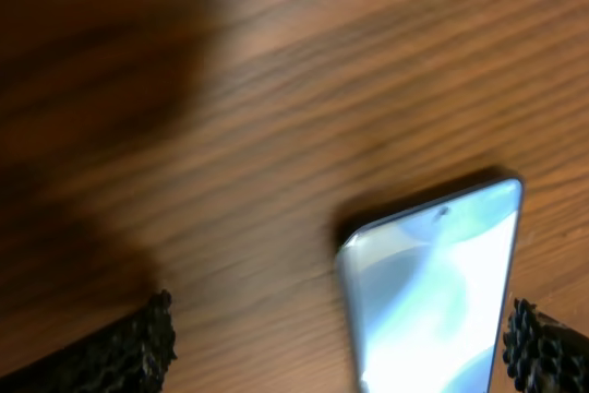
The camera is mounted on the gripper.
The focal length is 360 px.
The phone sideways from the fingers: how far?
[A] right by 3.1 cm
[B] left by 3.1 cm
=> [A]
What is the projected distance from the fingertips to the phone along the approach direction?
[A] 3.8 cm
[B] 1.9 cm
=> [A]
